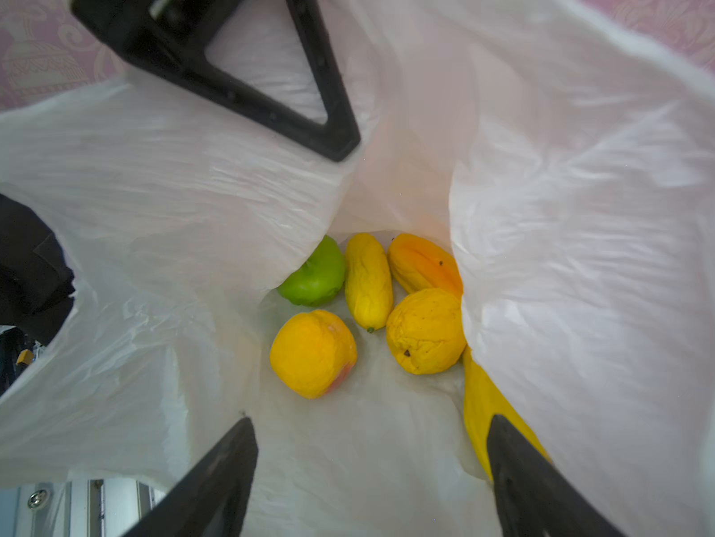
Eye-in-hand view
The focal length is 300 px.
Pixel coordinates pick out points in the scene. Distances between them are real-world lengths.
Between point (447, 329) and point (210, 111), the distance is two hundred nine millimetres.
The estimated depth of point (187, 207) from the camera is one hundred forty-seven millimetres.
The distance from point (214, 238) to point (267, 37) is ninety-seven millimetres.
